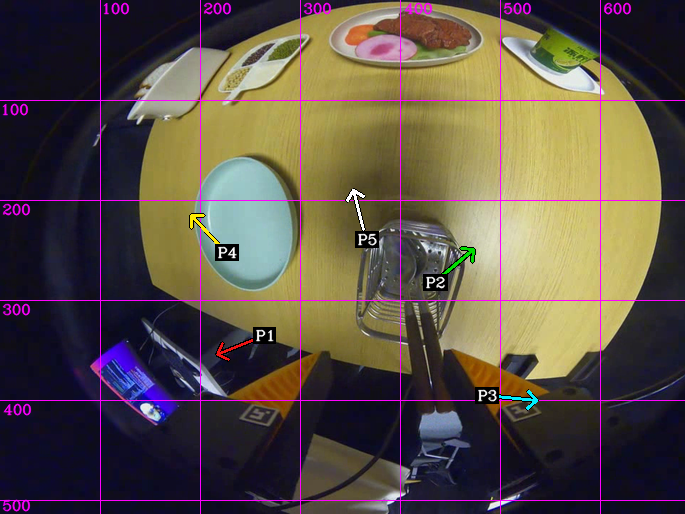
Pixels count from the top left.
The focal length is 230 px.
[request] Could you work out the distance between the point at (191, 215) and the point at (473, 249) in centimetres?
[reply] roughly 46.5 cm
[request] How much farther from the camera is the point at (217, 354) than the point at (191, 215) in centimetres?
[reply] roughly 78.6 cm
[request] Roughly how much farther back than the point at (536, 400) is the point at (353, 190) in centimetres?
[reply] roughly 20.6 cm
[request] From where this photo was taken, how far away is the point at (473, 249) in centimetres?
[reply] roughly 22.4 cm
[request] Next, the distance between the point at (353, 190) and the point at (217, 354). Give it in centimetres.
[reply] roughly 141.1 cm
